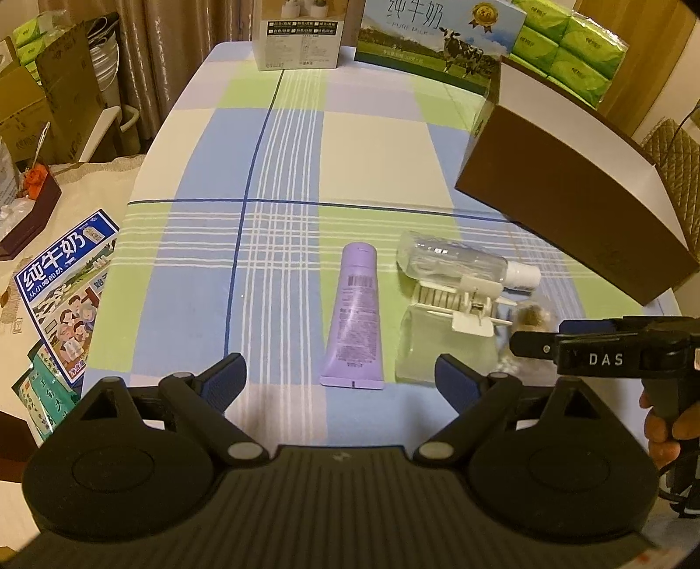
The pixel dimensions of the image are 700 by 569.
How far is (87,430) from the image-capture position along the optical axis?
5.3cm

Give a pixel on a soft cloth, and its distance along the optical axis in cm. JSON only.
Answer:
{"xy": [280, 145], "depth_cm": 34.4}

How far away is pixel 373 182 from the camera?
13.11 inches

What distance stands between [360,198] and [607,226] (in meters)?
0.282

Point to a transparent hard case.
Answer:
[442,342]

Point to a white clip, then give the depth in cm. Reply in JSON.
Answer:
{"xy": [474, 306], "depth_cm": 22.2}

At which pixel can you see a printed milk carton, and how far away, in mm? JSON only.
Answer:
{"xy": [437, 39], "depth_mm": 433}

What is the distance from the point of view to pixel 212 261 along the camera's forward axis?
0.849 feet

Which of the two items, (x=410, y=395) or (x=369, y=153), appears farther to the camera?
(x=369, y=153)

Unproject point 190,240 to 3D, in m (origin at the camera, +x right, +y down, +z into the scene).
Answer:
(-0.134, -0.034, 0.266)

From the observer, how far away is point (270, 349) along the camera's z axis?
228mm

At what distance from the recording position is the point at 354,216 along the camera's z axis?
30.6cm

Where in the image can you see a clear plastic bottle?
(455,258)

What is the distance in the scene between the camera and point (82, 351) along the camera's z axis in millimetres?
326

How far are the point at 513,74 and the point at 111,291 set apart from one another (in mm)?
589

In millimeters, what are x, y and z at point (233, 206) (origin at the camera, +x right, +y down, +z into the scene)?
(-102, -68, 291)

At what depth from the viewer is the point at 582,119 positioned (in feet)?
1.221

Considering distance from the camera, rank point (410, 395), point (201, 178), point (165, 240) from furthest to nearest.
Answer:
point (201, 178) → point (165, 240) → point (410, 395)

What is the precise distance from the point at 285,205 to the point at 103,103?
1200 mm

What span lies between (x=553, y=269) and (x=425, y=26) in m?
0.438

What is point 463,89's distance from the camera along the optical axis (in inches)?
19.95

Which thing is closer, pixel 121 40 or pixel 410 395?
pixel 410 395

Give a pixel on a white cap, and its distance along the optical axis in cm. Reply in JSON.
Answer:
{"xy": [523, 275], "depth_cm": 27.0}
